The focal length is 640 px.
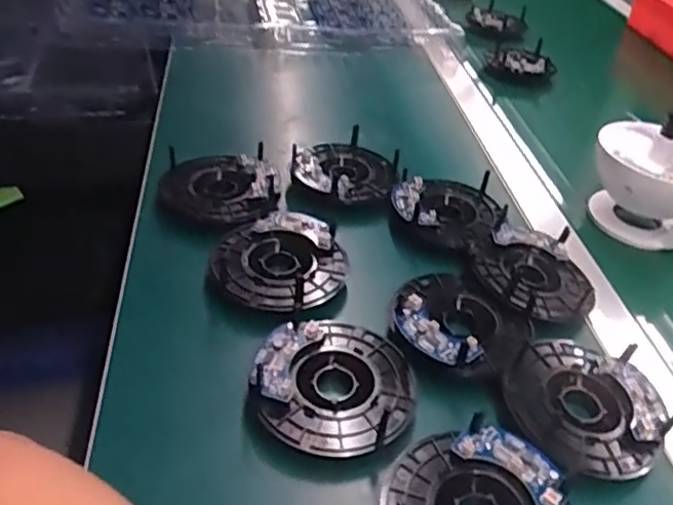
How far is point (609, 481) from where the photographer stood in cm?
36.3

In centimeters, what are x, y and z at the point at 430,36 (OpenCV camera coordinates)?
(14.2, -32.6, 95.3)

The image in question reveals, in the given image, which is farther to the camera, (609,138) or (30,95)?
(30,95)

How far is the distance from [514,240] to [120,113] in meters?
0.560

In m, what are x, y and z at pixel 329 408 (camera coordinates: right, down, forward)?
(-0.004, 0.094, 0.383)

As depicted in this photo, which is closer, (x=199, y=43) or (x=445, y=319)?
(x=445, y=319)

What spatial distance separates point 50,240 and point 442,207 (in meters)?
0.615

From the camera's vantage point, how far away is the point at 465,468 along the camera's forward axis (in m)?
0.352

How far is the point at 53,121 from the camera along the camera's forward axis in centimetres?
80.8

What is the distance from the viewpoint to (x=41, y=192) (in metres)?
0.869

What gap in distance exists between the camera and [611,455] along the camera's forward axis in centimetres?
37.3

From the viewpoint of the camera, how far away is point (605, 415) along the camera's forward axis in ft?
1.293

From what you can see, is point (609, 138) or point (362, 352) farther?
point (609, 138)

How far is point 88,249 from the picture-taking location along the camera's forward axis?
958 millimetres

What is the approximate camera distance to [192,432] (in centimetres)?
39.7

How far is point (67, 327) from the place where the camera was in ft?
3.617

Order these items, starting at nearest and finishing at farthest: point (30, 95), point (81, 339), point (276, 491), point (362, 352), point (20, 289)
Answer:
1. point (276, 491)
2. point (362, 352)
3. point (30, 95)
4. point (20, 289)
5. point (81, 339)

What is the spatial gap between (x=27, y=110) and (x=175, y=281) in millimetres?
444

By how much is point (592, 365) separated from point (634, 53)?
964 millimetres

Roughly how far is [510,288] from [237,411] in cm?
21.3

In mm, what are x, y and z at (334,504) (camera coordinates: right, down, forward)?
(-1, 141, 356)

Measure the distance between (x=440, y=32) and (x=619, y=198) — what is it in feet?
1.648

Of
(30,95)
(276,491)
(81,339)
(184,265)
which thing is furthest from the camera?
(81,339)
